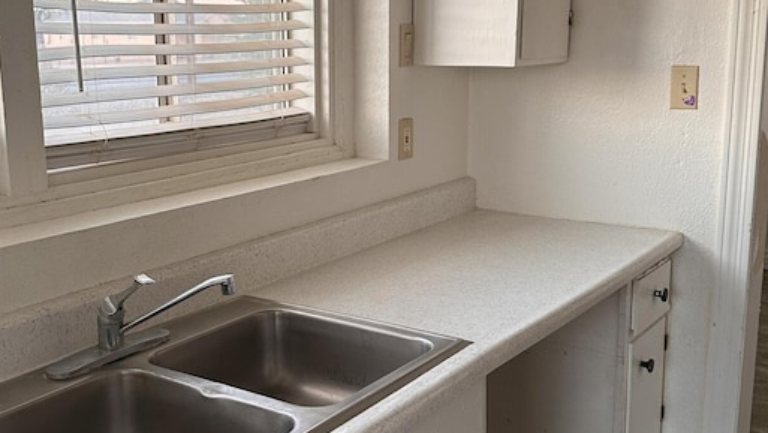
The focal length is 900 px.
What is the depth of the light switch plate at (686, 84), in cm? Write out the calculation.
Edges: (685, 64), (683, 110)
True size ≈ 12.1 cm
Size in pixels = sqrt((685 - 683)^2 + (110 - 64)^2) = 46 px
Depth = focal length * true size / size in pixels = 900 * 12.1 / 46 = 236.7 cm
